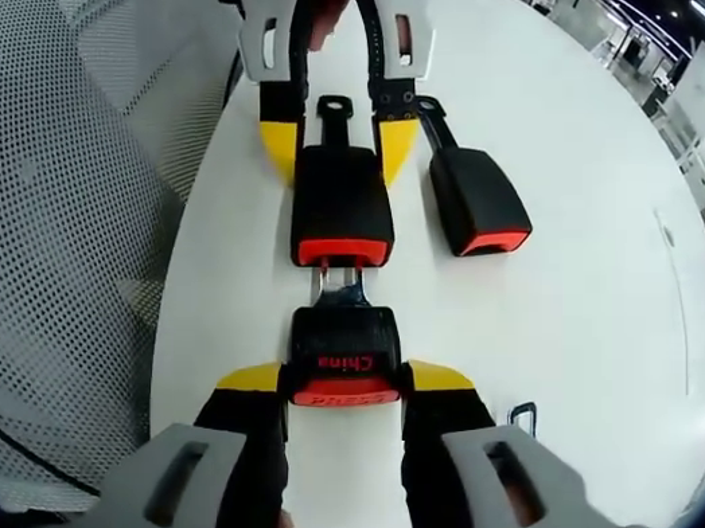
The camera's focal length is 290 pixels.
[request] What depth would a depth sensor at the camera report for the spot at pixel [201, 319]? Round it.
[reply] 0.14 meters
[request] The spot at pixel [479, 328]: how much farther than the spot at pixel [302, 348]? Round it.
[reply] 0.04 meters
[request] Ranking the spot at pixel [233, 435] and the spot at pixel [306, 12] by distance from the camera, which comes out farther?
[reply] the spot at pixel [306, 12]
[request] Compute the depth of the spot at pixel [245, 293] in camera coordinates. Round it.
[reply] 0.15 meters
